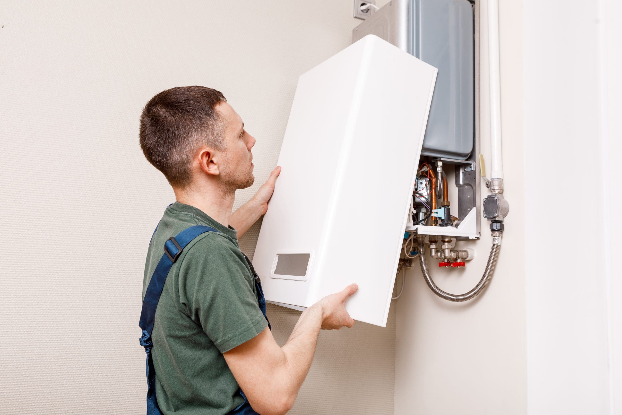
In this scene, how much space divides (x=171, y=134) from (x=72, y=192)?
0.48 m

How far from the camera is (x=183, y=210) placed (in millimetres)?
1034

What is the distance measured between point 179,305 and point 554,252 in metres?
1.02

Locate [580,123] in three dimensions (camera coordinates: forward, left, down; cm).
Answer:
(129, -79, -25)

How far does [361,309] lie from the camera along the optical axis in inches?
44.8

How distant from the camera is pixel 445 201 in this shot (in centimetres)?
142

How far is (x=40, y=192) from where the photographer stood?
1289 mm

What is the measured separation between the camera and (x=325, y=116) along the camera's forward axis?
4.14 feet

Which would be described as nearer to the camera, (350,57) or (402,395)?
(350,57)

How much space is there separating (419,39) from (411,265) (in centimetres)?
77

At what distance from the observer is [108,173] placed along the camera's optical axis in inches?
53.7

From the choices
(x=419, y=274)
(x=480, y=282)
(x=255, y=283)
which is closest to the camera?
(x=255, y=283)

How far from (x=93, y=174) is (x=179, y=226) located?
0.55 metres

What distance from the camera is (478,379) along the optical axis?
1326mm

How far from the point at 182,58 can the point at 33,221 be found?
2.26ft

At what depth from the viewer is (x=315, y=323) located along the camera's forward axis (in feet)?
3.30

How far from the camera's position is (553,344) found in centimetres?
120

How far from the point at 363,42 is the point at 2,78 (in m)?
1.04

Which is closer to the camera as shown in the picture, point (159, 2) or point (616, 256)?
point (616, 256)

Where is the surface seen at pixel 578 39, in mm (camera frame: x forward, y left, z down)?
(1309, -799, -502)

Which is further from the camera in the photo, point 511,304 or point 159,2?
point 159,2

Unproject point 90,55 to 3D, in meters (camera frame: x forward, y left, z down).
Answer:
(1.37, 0.69, -0.47)

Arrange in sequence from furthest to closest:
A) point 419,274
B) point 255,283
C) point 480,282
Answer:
1. point 419,274
2. point 480,282
3. point 255,283
